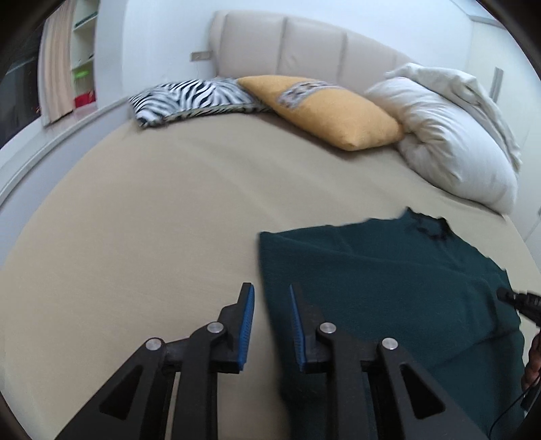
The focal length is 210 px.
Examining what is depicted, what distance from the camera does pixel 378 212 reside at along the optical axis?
263 millimetres

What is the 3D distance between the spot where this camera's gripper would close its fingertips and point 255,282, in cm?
3.7

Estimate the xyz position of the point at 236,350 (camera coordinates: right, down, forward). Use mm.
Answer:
(-13, 45, 69)

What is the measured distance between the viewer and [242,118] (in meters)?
0.454

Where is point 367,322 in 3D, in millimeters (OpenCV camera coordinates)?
(80, 74, 147)

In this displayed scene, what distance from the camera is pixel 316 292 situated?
16.2 centimetres

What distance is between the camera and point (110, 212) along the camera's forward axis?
0.614 ft

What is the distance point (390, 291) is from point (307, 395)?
0.122 meters

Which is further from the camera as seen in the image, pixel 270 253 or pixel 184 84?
pixel 184 84

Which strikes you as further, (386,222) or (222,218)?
(386,222)

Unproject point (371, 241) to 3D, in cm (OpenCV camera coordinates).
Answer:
(11.4, 1.0, 21.4)

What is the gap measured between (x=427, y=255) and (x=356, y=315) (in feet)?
0.505

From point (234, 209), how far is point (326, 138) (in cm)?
27.6

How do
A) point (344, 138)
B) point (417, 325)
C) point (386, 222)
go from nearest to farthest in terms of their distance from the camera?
point (417, 325)
point (386, 222)
point (344, 138)

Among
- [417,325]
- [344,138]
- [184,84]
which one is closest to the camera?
[417,325]

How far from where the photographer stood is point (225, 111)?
471mm

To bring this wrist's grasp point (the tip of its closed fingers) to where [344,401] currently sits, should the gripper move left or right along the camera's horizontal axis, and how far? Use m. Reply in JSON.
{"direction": "right", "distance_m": 0.020}

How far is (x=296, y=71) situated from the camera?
1.149 m

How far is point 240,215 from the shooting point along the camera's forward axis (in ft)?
0.707

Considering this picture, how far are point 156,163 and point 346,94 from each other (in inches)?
18.39

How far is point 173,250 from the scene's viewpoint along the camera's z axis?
0.171 m

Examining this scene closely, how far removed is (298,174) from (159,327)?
0.260 metres

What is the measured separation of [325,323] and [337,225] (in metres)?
0.164

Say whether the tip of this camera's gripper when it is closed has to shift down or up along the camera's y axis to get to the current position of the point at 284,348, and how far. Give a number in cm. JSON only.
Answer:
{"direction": "down", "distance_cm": 4.5}

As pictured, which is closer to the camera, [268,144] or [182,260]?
[182,260]

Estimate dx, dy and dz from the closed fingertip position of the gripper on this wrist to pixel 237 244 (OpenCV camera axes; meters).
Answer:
(-0.030, -0.024, 0.057)

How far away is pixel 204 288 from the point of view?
0.500ft
